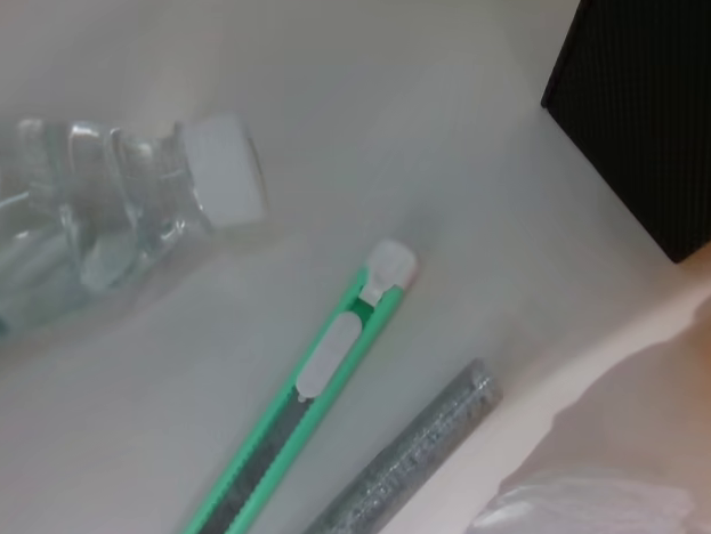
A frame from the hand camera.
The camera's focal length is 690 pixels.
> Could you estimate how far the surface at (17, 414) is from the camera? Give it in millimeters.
Somewhere near 218 mm.
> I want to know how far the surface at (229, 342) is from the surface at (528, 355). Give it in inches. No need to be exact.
Roughly 4 in in a straight line.
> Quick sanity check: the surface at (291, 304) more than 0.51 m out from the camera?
No.
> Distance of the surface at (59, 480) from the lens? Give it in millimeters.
Looks like 212 mm.
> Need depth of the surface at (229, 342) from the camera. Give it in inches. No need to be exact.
Approximately 9 in.
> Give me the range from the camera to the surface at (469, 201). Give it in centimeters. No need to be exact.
I'd estimate 23 cm.
